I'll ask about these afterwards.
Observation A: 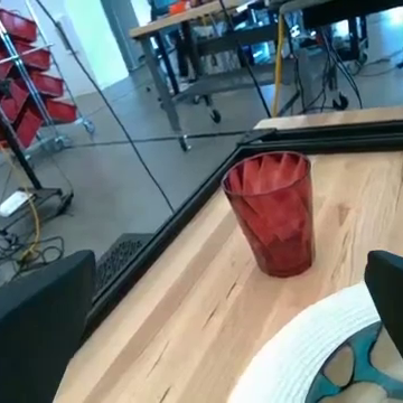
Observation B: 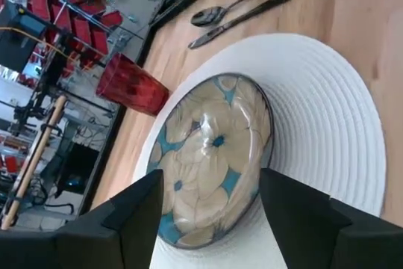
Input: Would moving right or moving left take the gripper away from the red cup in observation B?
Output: right
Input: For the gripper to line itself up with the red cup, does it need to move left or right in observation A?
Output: right
